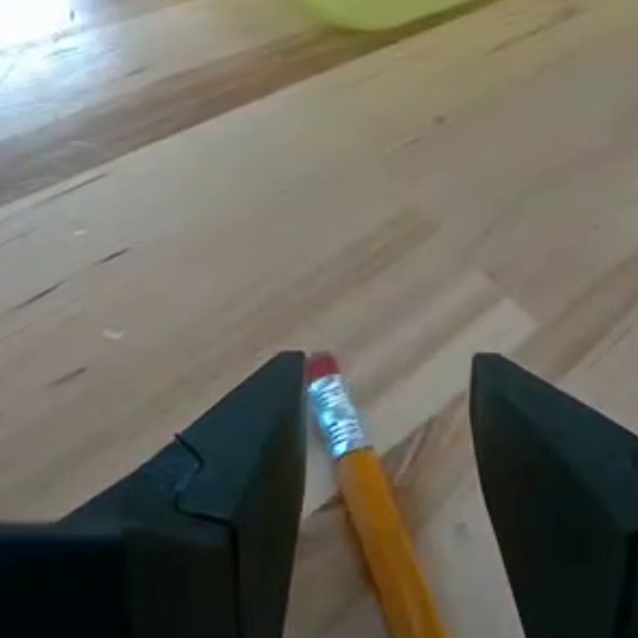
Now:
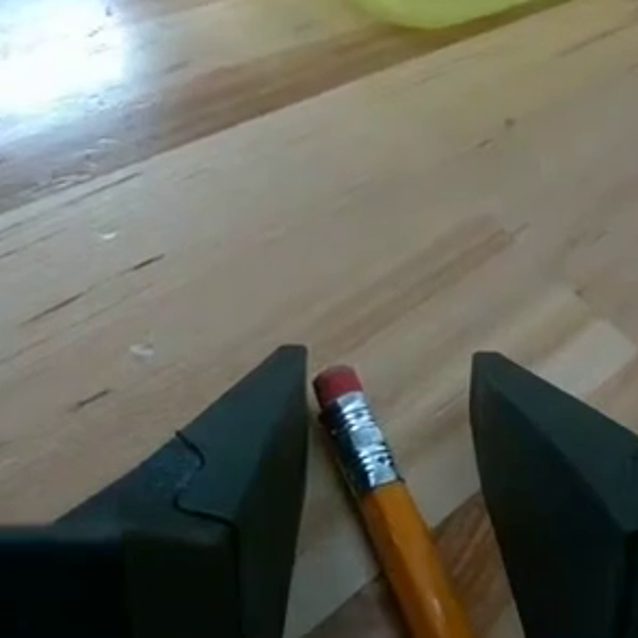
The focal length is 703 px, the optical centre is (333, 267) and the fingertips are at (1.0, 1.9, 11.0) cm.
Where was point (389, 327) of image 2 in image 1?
[326, 309]
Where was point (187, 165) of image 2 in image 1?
[149, 165]
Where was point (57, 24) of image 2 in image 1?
[25, 30]
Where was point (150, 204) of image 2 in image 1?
[116, 202]
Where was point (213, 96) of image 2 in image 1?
[172, 98]
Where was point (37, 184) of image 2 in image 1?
[15, 185]
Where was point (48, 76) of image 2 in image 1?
[19, 82]
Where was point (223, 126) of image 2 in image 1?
[182, 127]
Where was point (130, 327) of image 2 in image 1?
[102, 314]
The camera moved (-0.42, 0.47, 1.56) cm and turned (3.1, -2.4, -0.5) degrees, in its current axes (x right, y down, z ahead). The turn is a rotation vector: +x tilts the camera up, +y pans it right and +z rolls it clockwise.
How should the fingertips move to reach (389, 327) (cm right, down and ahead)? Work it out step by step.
Same point in image 1: (326, 309)
Lens distortion: small
Without the rotation = (326, 309) rotated by (-3.1, 2.4, 0.5) degrees = (355, 347)
Shift in x = 355 - 389 = -34 px
Pixels from centre = 355 - 333 = 22 px
Depth = (focal length × move right - pixels from centre × move ahead) / shift = (703 × (-0.42) - 22 × 1.56) / (-34) = (-295.26 - 34.32) / (-34) = -329.58 / (-34) = 9.7 cm
Right of the camera = (x - centre x) × depth / focal length = (389 - 333) × 9.7 / 703 = 0.8 cm
Down from the camera = (y - centre y) × depth / focal length = (327 - 267) × 9.7 / 703 = 0.8 cm
From the fingertips = (right, down, depth) - fingertips = (0.8, 0.8, 9.7) - (1.0, 1.9, 11.0) = (-0.2, -1.1, -1.3) cm
Is that point where the fingertips would close? maybe
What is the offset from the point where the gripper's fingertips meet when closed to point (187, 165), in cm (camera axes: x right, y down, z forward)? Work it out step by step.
Same point in image 1: (149, 165)
Lens distortion: small
Without the rotation = (149, 165) rotated by (-3.1, 2.4, 0.5) degrees = (182, 203)
Shift in y = 203 - 165 = 38 px
Pixels from centre = 203 - 267 = -64 px
Depth = (focal length × move down - pixels from centre × move ahead) / shift = (703 × 0.47 - (-64) × 1.56) / 38 = (330.41 - (-99.84)) / 38 = 430.25 / 38 = 11.3 cm
Right of the camera = (x - centre x) × depth / focal length = (187 - 333) × 11.3 / 703 = -2.3 cm
Down from the camera = (y - centre y) × depth / focal length = (165 - 267) × 11.3 / 703 = -1.6 cm
From the fingertips = (right, down, depth) - fingertips = (-2.3, -1.6, 11.3) - (1.0, 1.9, 11.0) = (-3.3, -3.5, 0.3) cm
Is that point where the fingertips would close? no
